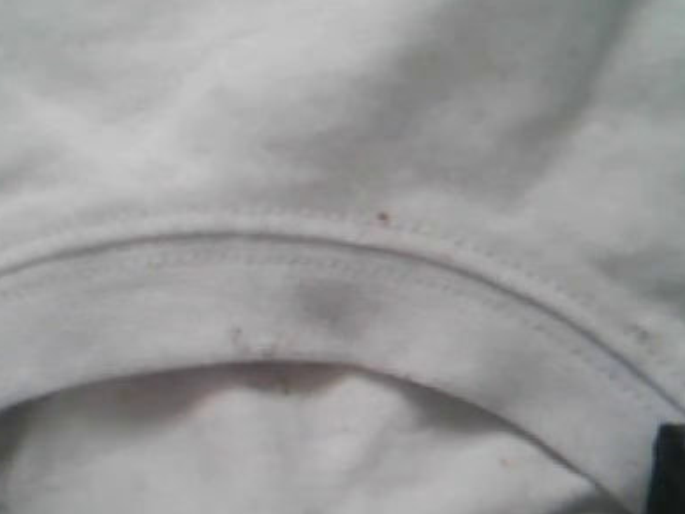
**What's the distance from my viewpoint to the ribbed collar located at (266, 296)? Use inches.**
About 4.7 inches from the camera.

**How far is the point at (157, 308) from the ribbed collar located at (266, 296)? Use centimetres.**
Somewhere around 1.5 centimetres.

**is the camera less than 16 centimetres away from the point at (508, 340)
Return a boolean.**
true

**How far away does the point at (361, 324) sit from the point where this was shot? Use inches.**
4.8 inches.

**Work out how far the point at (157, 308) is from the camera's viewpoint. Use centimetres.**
11.7 centimetres or so.

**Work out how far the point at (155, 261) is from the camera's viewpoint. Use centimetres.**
I'd estimate 11.7 centimetres.

